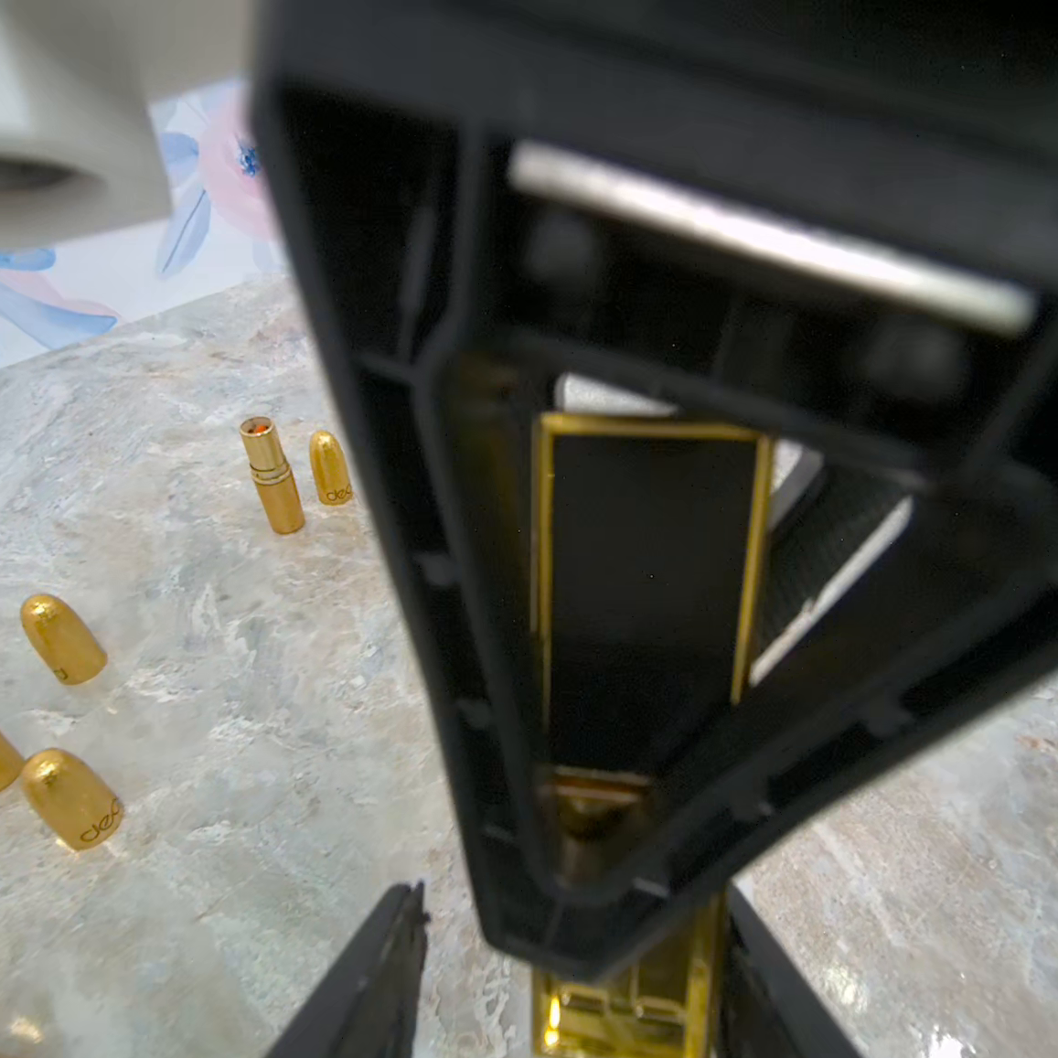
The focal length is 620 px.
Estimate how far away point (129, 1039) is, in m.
0.184
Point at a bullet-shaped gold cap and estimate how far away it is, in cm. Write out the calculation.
Pixel: (61, 637)
Endpoints: (31, 597), (90, 679)
Apparent span = sqrt((90 - 31)^2 + (679 - 597)^2) = 101 px
True span ≈ 4.1 cm
Depth = focal length * true span / apparent span = 620 * 4.1 / 101 = 25.2 cm
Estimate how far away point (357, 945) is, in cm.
7.7
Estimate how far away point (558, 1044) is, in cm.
8.2
